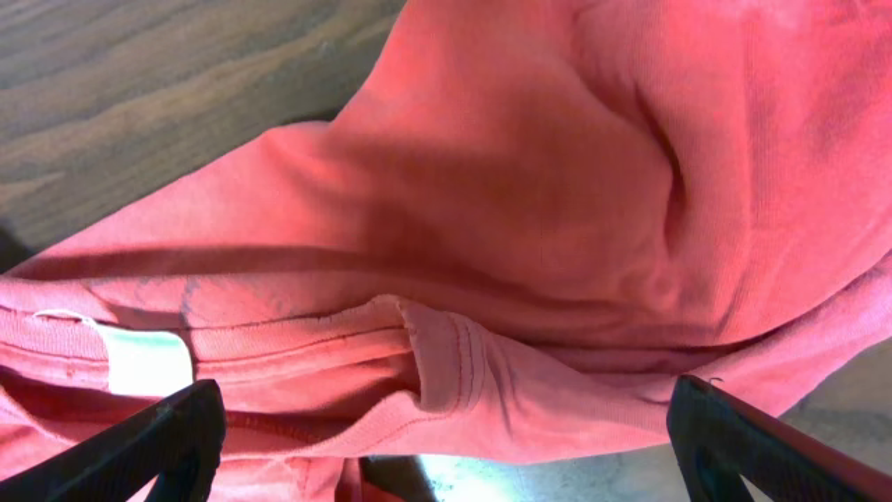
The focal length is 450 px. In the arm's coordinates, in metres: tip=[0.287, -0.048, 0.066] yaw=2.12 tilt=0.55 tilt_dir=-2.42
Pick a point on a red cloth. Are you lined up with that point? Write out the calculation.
Red cloth: pixel (593, 179)
Spot straight below the gripper: (459, 373)
Error right in the picture ≈ 0.048 m
Error up in the picture ≈ 0.069 m
Picture right, in the arm's axes = (cos(yaw), sin(yaw)) = (cos(2.12), sin(2.12)) = (-0.522, 0.853)
Picture up, in the arm's axes = (-sin(yaw), cos(yaw)) = (-0.853, -0.522)
Move = error right · picture right + error up · picture up = 0.048 · (-0.522, 0.853) + 0.069 · (-0.853, -0.522) = (-0.084, 0.005) m
New position = tip + move = (0.287, -0.048) + (-0.084, 0.005) = (0.203, -0.043) m
Length of the move = √((-0.084)² + 0.005²) = 0.084 m
Lined up (within 0.02 m)? 0.084 ≥ 0.02, so no
